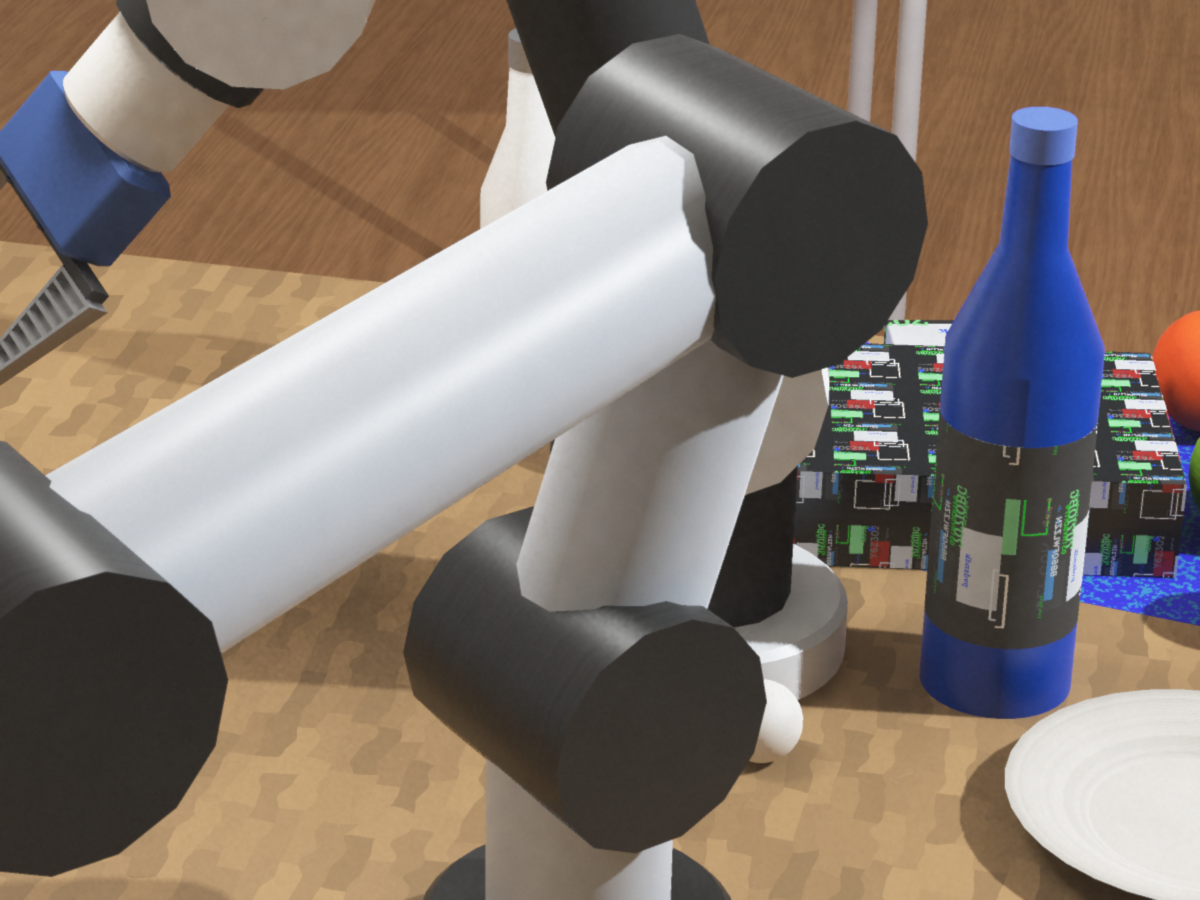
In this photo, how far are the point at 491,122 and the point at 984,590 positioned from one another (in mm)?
2597

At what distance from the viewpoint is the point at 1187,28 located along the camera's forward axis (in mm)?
4467

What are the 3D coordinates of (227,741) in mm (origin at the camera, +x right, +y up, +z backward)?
(-180, -141, -1563)

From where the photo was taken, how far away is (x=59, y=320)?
5.127 feet

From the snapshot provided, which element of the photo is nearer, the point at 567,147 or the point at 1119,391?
the point at 567,147

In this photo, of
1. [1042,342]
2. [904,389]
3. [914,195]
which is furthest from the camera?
[904,389]

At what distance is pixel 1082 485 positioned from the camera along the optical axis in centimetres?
155.4

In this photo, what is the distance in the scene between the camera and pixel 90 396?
6.211ft

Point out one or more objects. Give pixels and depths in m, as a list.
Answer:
- bottle (1015, 452): 1.529 m

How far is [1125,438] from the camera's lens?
174.4cm

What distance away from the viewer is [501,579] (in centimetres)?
131.4

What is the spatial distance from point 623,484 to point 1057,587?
1.218ft

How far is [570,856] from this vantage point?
52.15 inches

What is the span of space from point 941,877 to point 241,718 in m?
0.353

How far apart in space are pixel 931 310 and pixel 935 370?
5.952 feet

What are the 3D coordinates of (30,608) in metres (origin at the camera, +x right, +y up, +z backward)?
(-0.169, -0.047, -0.962)

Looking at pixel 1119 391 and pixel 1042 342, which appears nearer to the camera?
pixel 1042 342

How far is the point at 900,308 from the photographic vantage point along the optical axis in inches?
140.06
